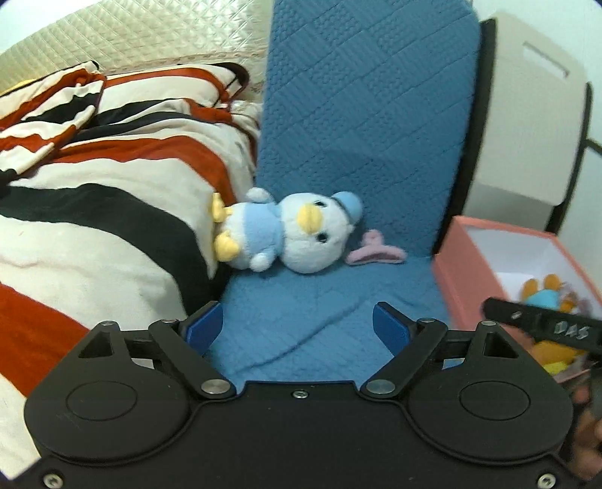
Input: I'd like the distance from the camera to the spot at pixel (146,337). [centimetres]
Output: The spot at pixel (146,337) sits about 8.5 centimetres away.
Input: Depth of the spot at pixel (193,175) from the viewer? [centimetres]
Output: Maybe 41.0 centimetres.
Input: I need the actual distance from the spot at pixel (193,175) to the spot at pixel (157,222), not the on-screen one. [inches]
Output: Best guess: 4.7 inches.
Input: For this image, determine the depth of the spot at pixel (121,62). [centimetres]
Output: Its depth is about 70.4 centimetres.
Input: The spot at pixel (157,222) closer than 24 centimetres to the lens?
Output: No.
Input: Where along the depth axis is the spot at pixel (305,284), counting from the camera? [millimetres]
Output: Depth: 470 millimetres.
